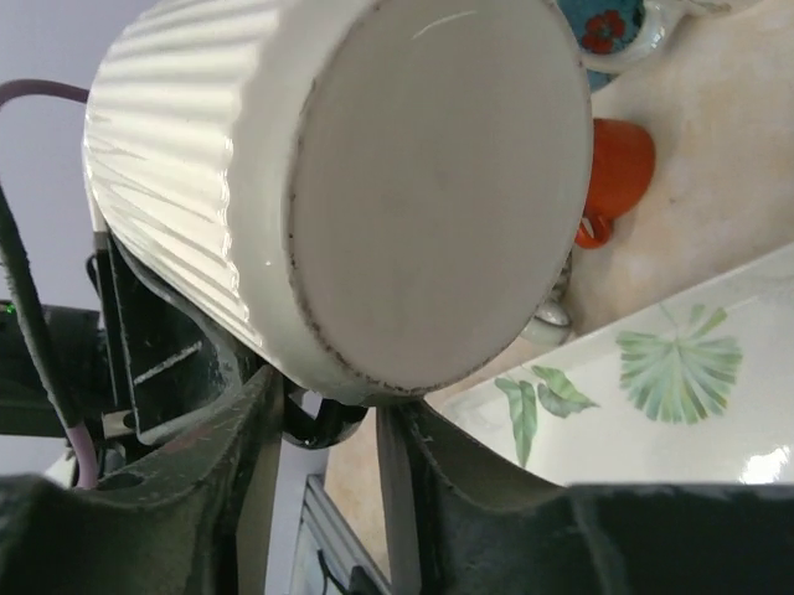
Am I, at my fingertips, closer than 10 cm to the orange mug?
no
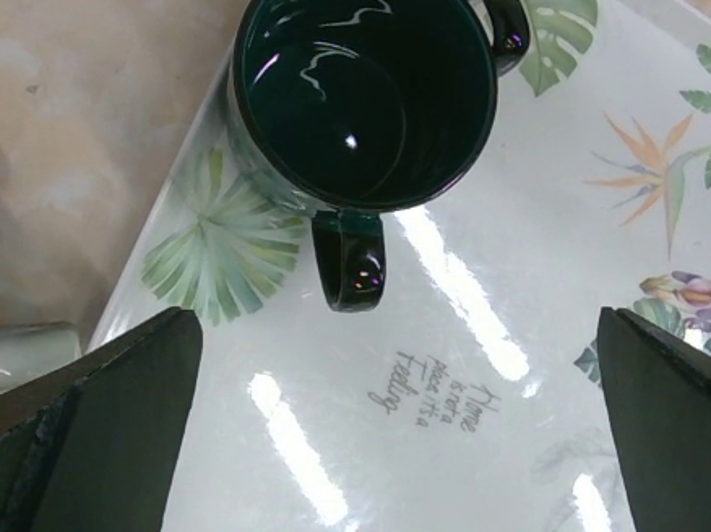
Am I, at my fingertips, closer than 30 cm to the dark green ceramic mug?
yes
